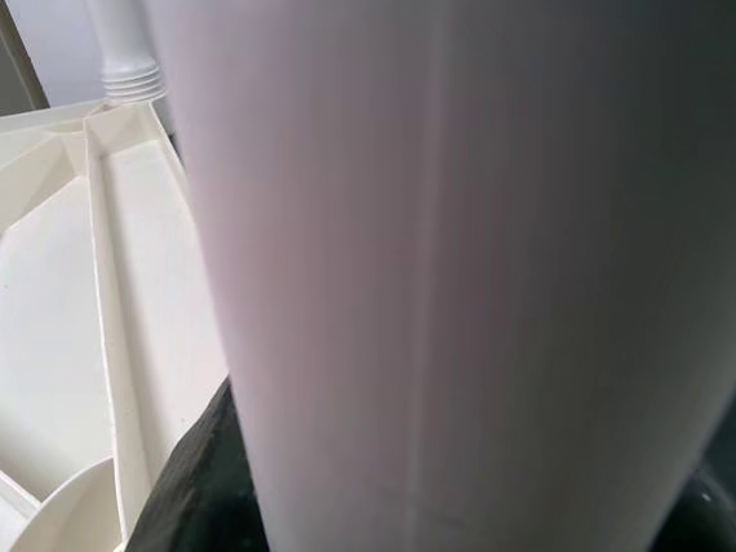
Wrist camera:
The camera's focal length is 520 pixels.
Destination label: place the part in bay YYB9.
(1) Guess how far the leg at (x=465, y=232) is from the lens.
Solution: About 4.6 centimeters.
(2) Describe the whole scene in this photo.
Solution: A large, blurry, pale grey cylindrical object with a faint vertical seam fills most of the view, very close to the camera. To the left is an off-white plastic piece with raised ribs, with a white ridged tube-like part at its top. Something dark and shiny shows near the bottom, behind the cylinder.
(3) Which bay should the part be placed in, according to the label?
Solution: YYB9
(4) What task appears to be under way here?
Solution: Possibly handling or assembling white plastic parts
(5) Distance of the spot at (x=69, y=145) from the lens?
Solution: About 33.5 centimeters.
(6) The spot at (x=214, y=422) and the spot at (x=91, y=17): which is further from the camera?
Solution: The spot at (x=91, y=17).
